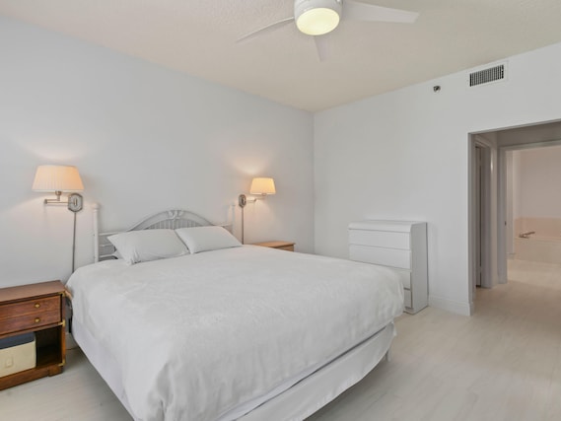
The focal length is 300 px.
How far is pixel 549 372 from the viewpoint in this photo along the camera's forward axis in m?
2.33

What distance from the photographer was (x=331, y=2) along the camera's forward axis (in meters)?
1.70

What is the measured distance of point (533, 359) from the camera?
252cm

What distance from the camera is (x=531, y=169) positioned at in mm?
7570

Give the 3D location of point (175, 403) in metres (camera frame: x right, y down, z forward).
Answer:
(-0.39, 0.71, 1.10)

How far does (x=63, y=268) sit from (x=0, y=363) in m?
0.83

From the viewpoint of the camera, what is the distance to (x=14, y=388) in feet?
6.69

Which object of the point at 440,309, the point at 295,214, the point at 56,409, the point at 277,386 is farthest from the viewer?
the point at 295,214

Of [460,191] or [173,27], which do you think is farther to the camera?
[460,191]

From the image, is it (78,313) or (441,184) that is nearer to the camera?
(78,313)

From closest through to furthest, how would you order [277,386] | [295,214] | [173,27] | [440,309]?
[277,386] → [173,27] → [440,309] → [295,214]

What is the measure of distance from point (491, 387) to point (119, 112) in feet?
12.7

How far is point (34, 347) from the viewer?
2.14 metres

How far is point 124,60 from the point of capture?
2993 millimetres

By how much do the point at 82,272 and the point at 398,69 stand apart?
373 cm

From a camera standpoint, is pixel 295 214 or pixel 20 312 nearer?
pixel 20 312

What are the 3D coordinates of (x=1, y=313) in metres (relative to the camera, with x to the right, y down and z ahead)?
(-1.91, 0.70, 1.99)

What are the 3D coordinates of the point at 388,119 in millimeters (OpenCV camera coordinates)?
(1461, -1227, 4151)

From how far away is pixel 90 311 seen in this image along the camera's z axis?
6.13 ft

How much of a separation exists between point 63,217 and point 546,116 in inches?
182

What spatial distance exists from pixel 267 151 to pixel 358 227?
1669 mm

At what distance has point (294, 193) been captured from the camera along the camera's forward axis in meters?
4.83

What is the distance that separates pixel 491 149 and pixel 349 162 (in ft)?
6.66
